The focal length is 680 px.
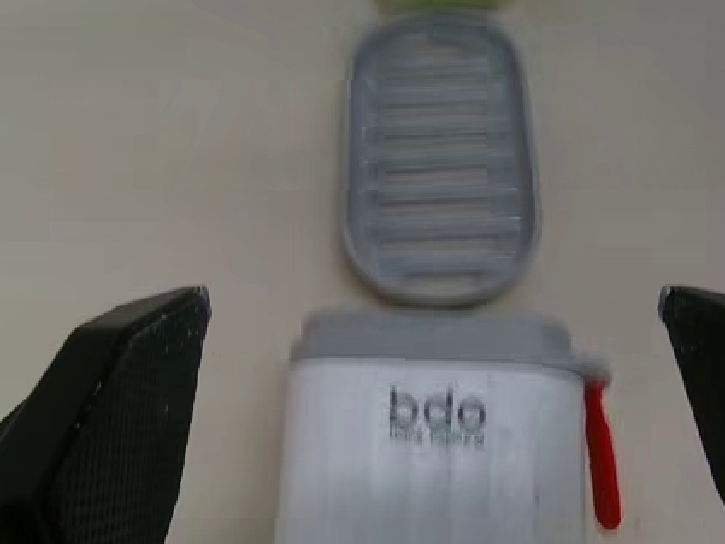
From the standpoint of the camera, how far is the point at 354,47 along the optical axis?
0.654ft

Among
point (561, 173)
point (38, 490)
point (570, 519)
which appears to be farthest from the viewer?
point (561, 173)

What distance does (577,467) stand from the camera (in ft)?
0.417

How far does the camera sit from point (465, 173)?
0.597 feet

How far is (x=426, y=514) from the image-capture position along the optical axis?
125 millimetres

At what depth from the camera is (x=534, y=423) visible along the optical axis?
0.420 ft

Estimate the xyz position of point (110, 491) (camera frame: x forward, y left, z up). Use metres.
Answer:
(0.069, 0.026, -0.022)

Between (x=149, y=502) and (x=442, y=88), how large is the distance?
0.482ft

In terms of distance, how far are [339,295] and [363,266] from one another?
0.037ft

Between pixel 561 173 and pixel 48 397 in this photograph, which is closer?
pixel 48 397

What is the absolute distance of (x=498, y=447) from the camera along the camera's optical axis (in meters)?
0.127

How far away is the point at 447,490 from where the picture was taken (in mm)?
126

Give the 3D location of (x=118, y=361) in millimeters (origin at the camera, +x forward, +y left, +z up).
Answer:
(71, 26, -9)

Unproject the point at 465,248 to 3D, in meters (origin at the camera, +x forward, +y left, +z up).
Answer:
(0.173, -0.027, 0.006)

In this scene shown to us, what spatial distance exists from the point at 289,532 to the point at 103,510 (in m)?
0.066

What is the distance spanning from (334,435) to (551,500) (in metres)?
0.043

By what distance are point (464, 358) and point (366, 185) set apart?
6.7 centimetres

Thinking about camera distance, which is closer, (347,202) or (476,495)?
(476,495)

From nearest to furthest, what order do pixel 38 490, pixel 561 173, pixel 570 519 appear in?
pixel 38 490 < pixel 570 519 < pixel 561 173

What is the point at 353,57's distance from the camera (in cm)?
19.7

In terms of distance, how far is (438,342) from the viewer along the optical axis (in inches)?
5.33

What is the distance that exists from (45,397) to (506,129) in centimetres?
14.7
